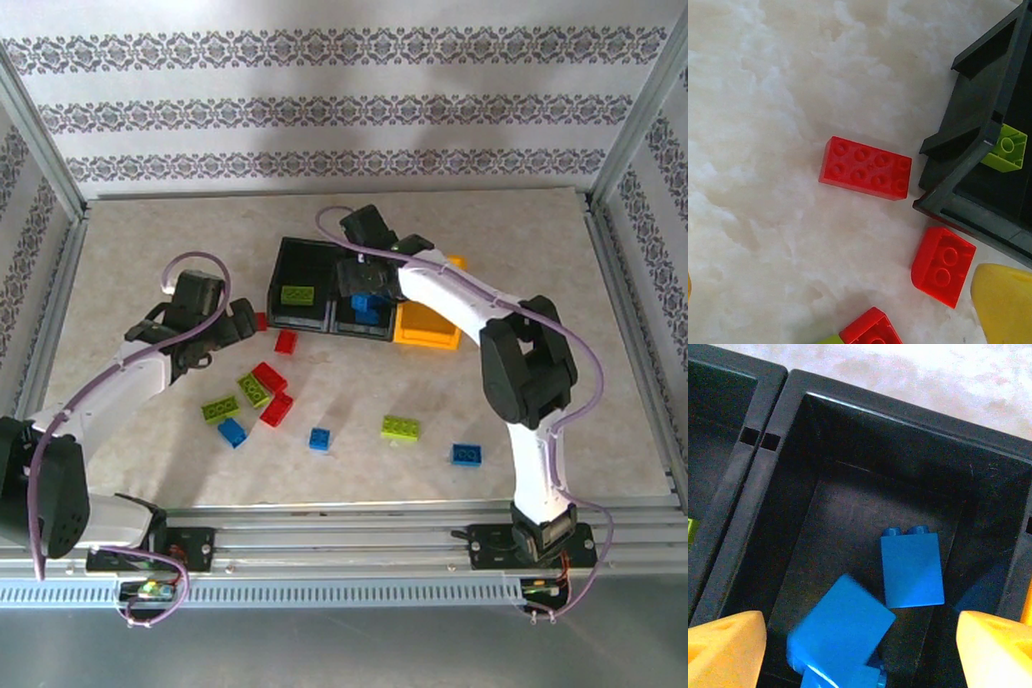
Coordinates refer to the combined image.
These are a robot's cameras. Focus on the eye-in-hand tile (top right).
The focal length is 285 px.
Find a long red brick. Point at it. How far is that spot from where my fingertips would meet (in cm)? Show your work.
Where the fingertips would meet: at (830, 276), depth ≈ 9.4 cm
Long red brick: at (865, 167), depth ≈ 20.3 cm
Forward = object depth - fingertip depth = 20.3 - 9.4 = 10.9 cm
Right of the fingertips ≈ 2.6 cm
Down from the fingertips ≈ -3.8 cm
Straight-line distance = sqrt(forward^2 + right^2 + down^2) = sqrt(10.9^2 + 2.6^2 + (-3.8)^2) = 11.8 cm
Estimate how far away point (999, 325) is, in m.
0.080
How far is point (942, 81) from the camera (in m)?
0.258
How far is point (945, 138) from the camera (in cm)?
20.0
